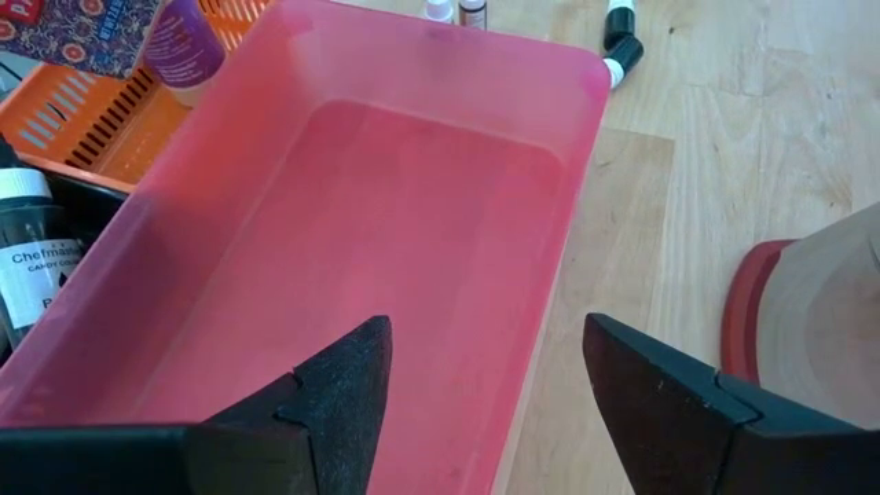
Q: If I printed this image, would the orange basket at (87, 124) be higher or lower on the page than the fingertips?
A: higher
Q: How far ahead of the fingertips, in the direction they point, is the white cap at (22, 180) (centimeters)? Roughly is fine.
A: around 11 centimeters
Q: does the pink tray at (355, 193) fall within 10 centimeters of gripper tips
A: no
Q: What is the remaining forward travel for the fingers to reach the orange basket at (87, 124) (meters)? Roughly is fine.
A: around 0.18 meters
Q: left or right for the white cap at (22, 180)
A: left
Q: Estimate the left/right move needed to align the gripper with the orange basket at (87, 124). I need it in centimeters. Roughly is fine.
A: left: 23 centimeters
